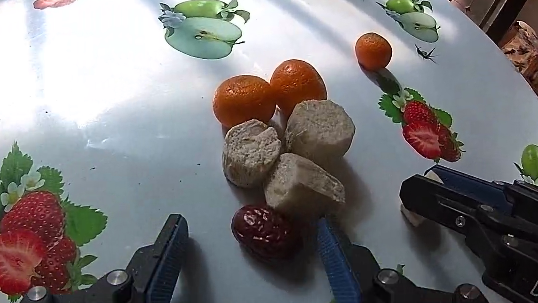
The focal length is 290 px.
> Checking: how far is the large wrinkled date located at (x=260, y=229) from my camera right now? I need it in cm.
11.7 centimeters.
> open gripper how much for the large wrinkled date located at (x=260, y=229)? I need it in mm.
21 millimeters.
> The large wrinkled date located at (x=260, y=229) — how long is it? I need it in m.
0.031 meters.
